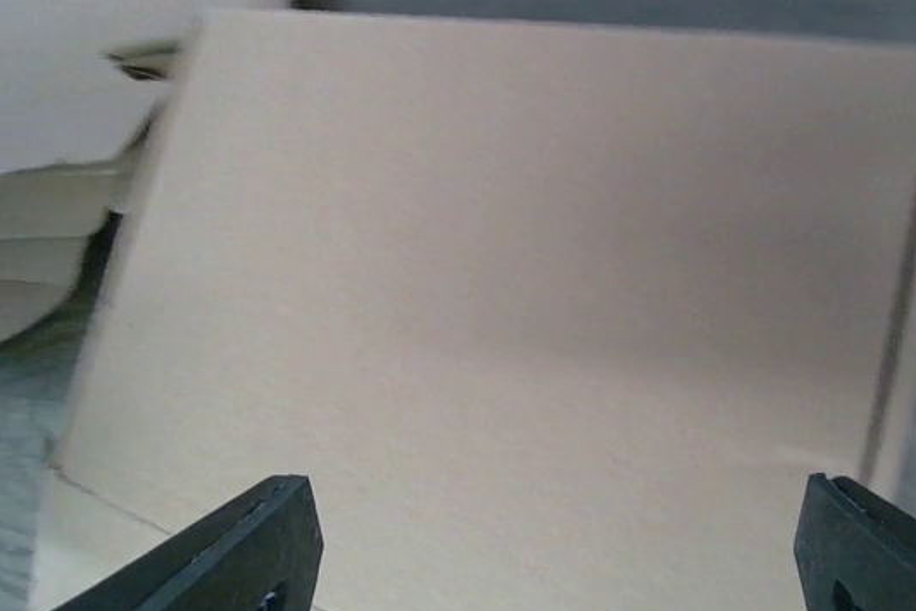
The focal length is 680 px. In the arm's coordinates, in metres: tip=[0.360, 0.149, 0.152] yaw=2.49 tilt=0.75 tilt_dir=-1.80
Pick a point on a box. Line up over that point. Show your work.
Box: at (556, 290)
Where the gripper would land: (664, 483)
Offset right in the picture ≈ -0.028 m
Offset up in the picture ≈ 0.049 m
Picture right, in the arm's axes = (cos(yaw), sin(yaw)) = (cos(2.49), sin(2.49)) = (-0.795, 0.606)
Picture up, in the arm's axes = (-sin(yaw), cos(yaw)) = (-0.606, -0.795)
Move = offset right · picture right + offset up · picture up = -0.028 · (-0.795, 0.606) + 0.049 · (-0.606, -0.795) = (-0.007, -0.056) m
Target = tip + move = (0.360, 0.149) + (-0.007, -0.056) = (0.353, 0.093) m
Distance to move = √((-0.007)² + (-0.056)²) = 0.056 m
Lined up already (within 0.02 m)? 0.056 ≥ 0.02, so no
